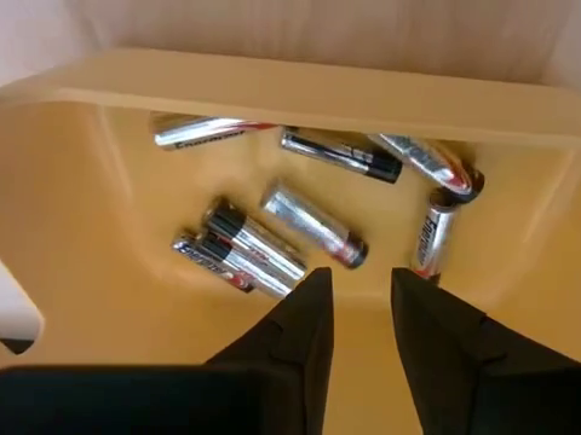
<question>Can you tell how far the surface at 449,65 is from the camera in centimeters? Round it. Just the number.</question>
<answer>12</answer>
<question>Depth reading at the surface at 504,237 in centimeters? Round it. Just the number.</question>
<answer>16</answer>
<question>Answer this for the image: the surface at 305,346 closer to the camera than the surface at 30,111?</question>
<answer>yep</answer>
<question>Please identify which of the surface at 363,154 and the surface at 368,276 is nearest the camera.</question>
<answer>surface at 363,154</answer>
<question>Checking: how far is the surface at 305,346 from the surface at 30,111 in centimeters? Round it. Just the number.</question>
<answer>11</answer>
<question>Can you tell how far the surface at 460,144 is from the camera in centimeters? Round it. Just the number.</question>
<answer>14</answer>
